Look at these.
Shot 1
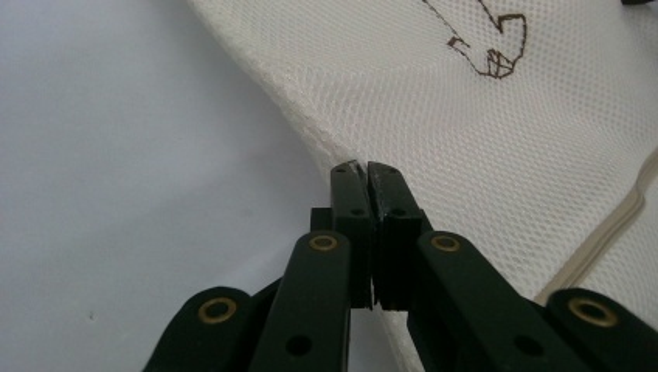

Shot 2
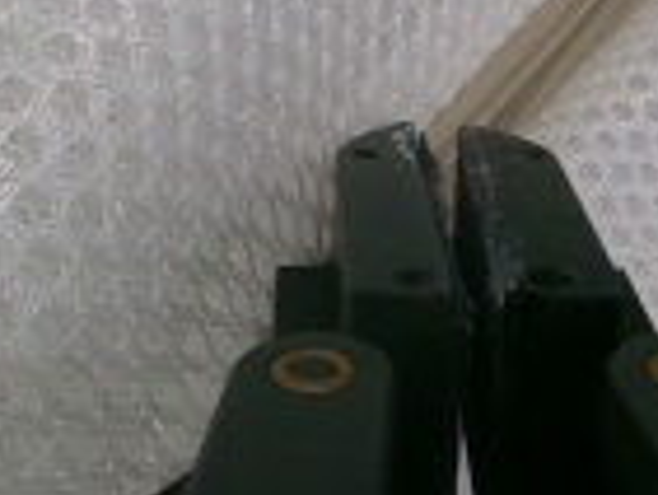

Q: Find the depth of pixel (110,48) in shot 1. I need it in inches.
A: roughly 5.3 in
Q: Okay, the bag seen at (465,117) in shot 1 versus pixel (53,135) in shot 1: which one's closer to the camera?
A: pixel (53,135) in shot 1
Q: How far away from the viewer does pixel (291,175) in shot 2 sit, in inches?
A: roughly 4.3 in
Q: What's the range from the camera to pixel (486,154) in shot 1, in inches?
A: roughly 6.7 in
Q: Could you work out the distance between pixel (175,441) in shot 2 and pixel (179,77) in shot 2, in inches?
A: roughly 1.4 in
